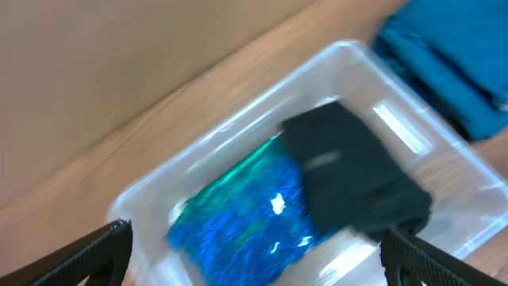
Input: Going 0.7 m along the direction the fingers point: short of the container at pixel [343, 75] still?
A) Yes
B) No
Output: B)
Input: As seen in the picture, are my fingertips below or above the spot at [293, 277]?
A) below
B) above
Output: B)
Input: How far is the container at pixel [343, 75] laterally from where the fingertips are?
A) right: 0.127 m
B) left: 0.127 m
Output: A)
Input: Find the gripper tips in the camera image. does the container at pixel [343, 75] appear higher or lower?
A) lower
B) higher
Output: B)
